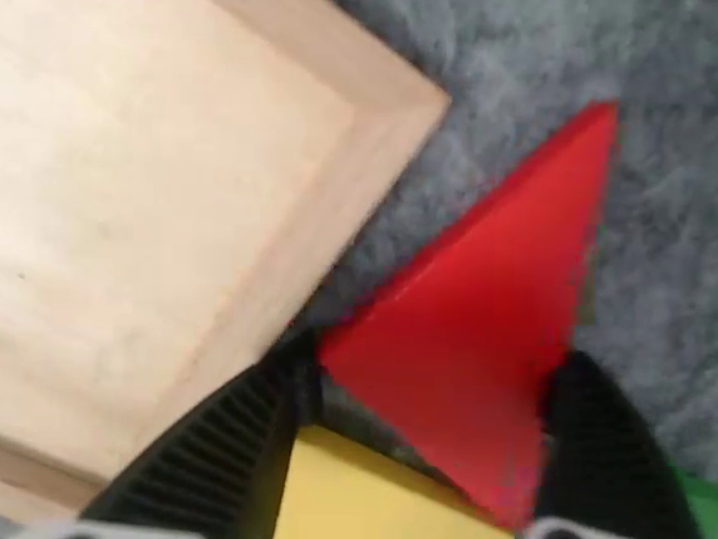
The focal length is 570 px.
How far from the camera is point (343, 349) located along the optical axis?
112mm

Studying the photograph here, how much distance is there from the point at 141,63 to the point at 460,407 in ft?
0.289

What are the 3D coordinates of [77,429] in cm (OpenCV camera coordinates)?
(-6.1, 3.4, 12.3)

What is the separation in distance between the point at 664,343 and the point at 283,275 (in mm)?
82

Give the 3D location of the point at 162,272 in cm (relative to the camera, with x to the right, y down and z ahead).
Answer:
(-3.8, 0.0, 10.9)

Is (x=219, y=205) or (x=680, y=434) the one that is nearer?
(x=219, y=205)

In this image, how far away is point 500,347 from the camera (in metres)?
0.113

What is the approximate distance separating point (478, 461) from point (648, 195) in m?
0.064

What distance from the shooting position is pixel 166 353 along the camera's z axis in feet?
0.382

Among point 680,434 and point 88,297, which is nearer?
point 88,297

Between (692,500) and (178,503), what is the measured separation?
113 millimetres

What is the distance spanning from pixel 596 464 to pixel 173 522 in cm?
6.2

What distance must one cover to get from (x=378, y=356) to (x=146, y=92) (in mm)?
64

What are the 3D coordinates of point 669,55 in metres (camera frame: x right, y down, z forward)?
(0.054, -0.037, 0.100)

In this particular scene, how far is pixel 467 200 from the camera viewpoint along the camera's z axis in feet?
0.353

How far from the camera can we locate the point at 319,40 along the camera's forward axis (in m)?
0.087

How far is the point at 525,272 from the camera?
10.6 centimetres

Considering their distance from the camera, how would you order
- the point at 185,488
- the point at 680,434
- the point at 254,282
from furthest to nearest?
the point at 680,434
the point at 254,282
the point at 185,488

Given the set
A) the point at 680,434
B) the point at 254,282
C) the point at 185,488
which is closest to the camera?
the point at 185,488

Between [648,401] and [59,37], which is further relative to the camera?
[648,401]

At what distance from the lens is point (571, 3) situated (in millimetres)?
95

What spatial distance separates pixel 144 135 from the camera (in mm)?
99

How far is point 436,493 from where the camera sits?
132mm
